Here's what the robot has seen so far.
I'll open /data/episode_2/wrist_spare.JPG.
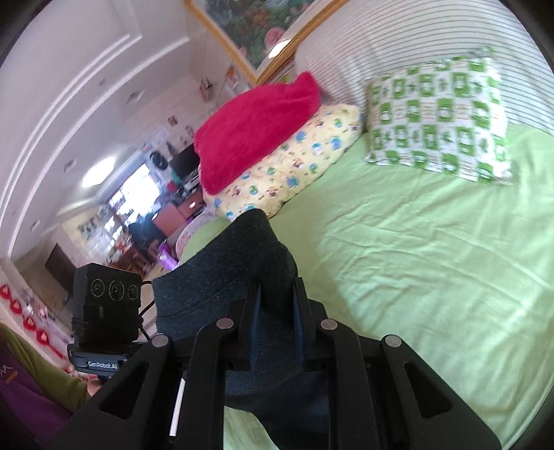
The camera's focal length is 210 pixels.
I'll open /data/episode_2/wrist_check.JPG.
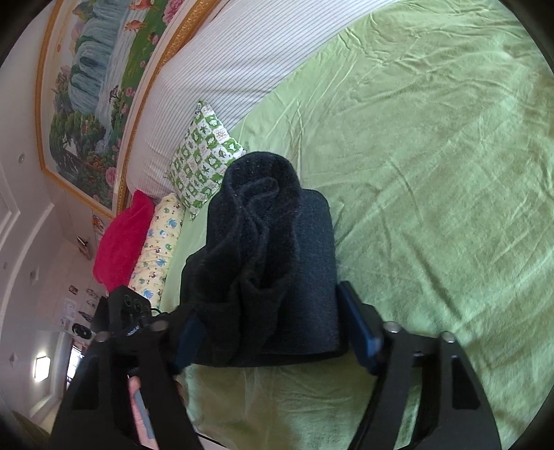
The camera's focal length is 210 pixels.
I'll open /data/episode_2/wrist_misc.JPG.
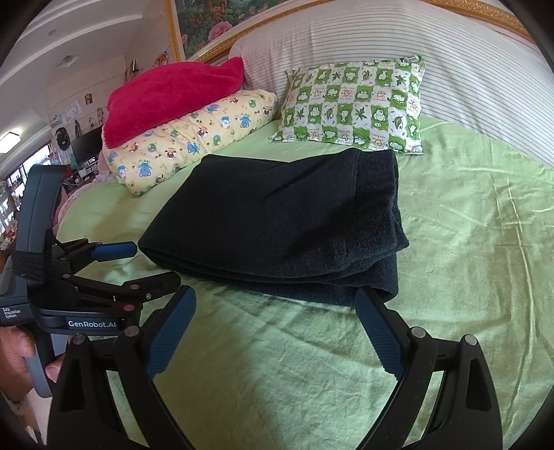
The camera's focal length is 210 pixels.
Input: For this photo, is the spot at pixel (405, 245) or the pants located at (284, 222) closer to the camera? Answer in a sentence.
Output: Of the spot at pixel (405, 245) and the pants located at (284, 222), the shallower in depth is the spot at pixel (405, 245).
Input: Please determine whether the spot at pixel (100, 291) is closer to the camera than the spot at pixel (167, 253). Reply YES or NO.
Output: YES
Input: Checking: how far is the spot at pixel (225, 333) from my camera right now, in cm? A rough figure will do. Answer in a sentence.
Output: The spot at pixel (225, 333) appears at a camera distance of 15 cm.
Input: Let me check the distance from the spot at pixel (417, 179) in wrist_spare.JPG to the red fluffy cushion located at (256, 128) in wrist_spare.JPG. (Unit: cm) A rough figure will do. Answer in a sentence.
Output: The spot at pixel (417, 179) in wrist_spare.JPG and the red fluffy cushion located at (256, 128) in wrist_spare.JPG sit about 41 cm from each other.
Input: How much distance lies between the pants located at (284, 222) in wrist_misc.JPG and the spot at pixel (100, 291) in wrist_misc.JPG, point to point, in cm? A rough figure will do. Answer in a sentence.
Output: The distance separating the pants located at (284, 222) in wrist_misc.JPG and the spot at pixel (100, 291) in wrist_misc.JPG is roughly 14 cm.
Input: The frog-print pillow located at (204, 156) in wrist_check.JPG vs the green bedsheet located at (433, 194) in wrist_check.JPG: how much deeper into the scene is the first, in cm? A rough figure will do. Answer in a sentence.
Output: The depth gap between the green bedsheet located at (433, 194) in wrist_check.JPG and the farther frog-print pillow located at (204, 156) in wrist_check.JPG is 46 cm.
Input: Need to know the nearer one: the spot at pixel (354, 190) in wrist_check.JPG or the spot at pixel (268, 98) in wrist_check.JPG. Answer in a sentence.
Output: In the comparison between the spot at pixel (354, 190) in wrist_check.JPG and the spot at pixel (268, 98) in wrist_check.JPG, the closer to the camera is the spot at pixel (354, 190) in wrist_check.JPG.
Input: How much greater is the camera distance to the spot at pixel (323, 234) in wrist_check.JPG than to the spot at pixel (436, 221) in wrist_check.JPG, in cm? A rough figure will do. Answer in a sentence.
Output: The extra depth of the spot at pixel (323, 234) in wrist_check.JPG over the spot at pixel (436, 221) in wrist_check.JPG is 4 cm.
